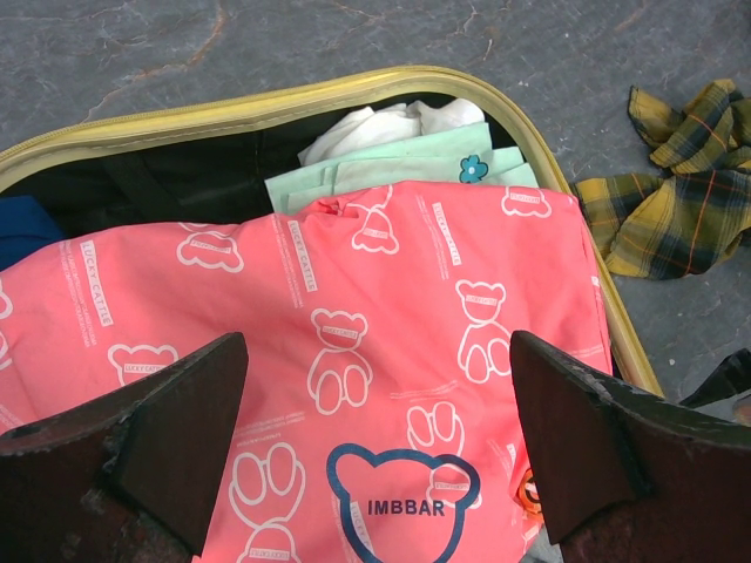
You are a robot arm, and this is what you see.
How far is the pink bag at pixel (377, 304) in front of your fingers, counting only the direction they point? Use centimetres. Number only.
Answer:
8.4
